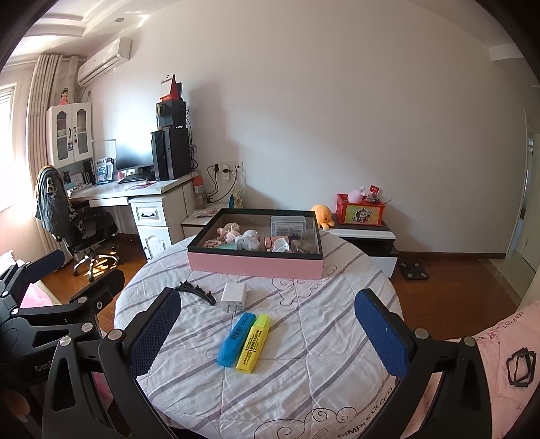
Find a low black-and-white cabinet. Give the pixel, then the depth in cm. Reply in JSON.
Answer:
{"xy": [368, 238], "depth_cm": 125.4}

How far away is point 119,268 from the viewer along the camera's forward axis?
159.2 cm

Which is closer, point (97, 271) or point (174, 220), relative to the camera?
point (174, 220)

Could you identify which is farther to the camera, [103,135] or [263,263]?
[103,135]

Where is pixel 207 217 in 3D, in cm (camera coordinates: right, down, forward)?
(-41.5, -9.4, 142.9)

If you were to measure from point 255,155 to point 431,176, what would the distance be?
1500 millimetres

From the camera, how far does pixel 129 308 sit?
315mm

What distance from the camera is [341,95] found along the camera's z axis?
4.002 feet

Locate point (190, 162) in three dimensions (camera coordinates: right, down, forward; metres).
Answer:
(-0.601, -0.547, 1.512)

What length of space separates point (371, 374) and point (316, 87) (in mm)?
1630

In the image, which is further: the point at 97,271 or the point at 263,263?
the point at 97,271

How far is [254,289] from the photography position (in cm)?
38.6

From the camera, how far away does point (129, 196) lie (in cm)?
119.0

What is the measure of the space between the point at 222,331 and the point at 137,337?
25.3cm

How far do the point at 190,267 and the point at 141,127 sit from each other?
1592mm

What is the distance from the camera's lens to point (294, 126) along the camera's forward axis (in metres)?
1.377

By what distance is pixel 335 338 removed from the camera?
271mm

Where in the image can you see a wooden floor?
(456, 287)

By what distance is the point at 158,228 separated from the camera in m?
1.259
